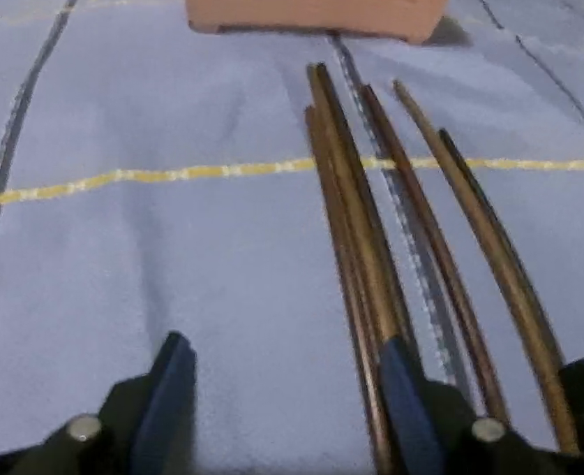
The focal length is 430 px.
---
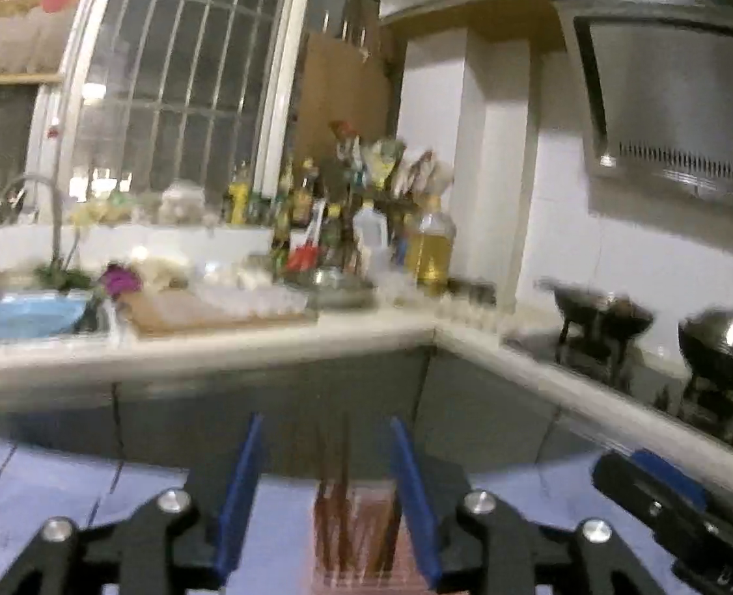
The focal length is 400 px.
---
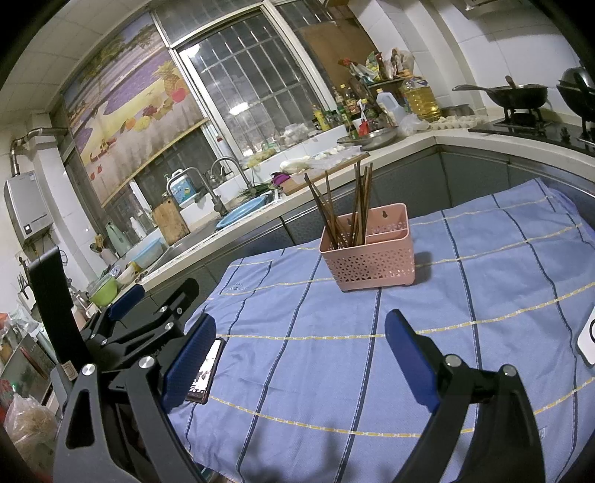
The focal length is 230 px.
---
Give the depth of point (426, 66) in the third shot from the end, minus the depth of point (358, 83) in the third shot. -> -759 mm
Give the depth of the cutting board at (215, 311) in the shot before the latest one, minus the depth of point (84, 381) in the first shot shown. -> 640 mm
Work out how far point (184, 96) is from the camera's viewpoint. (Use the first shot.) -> 180 mm
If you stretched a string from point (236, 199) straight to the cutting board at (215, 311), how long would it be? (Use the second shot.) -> 531 mm
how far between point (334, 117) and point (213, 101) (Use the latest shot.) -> 774 mm
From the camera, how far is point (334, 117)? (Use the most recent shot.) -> 1173 mm
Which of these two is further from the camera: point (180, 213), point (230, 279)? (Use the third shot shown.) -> point (180, 213)
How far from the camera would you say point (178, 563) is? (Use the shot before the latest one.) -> 55 mm
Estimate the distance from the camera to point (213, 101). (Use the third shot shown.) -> 1149 mm
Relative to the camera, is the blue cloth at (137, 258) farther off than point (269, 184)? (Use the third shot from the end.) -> no
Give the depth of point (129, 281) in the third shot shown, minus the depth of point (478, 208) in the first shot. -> 934 mm
